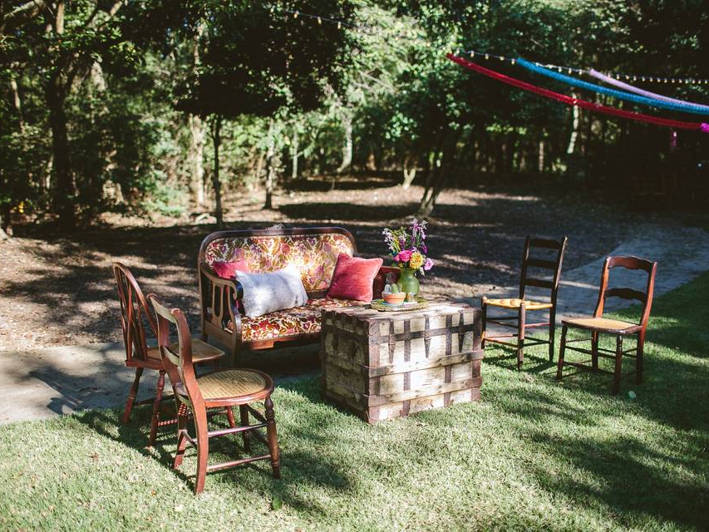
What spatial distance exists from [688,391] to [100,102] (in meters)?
12.7

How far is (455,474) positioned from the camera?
342cm

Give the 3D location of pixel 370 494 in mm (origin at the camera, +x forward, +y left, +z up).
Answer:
(3216, -83, -1192)

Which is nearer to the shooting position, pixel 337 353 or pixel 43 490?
pixel 43 490

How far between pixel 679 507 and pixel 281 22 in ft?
32.3

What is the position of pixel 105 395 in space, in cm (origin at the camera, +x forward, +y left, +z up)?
(460, 185, -96)

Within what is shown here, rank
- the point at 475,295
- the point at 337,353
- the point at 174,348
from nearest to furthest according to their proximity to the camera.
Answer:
the point at 174,348 < the point at 337,353 < the point at 475,295

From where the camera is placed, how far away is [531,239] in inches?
236

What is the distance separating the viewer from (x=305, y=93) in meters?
11.9

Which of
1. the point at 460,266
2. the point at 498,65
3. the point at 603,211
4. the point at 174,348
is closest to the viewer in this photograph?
the point at 174,348

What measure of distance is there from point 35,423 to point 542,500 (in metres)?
3.15

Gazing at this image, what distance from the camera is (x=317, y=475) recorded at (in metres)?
3.41

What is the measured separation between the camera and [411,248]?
4857mm

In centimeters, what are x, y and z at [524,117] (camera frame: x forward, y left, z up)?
(1289, -358, 312)

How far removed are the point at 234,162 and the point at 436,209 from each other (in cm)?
713

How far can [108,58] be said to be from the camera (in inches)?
409

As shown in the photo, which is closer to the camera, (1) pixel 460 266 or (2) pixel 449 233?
(1) pixel 460 266

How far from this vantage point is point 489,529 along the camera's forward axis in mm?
2916

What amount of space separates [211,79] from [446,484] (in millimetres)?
9444

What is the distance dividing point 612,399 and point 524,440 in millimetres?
1142

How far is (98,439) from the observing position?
150 inches

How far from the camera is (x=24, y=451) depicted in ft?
11.9

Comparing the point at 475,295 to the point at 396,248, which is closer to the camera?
the point at 396,248
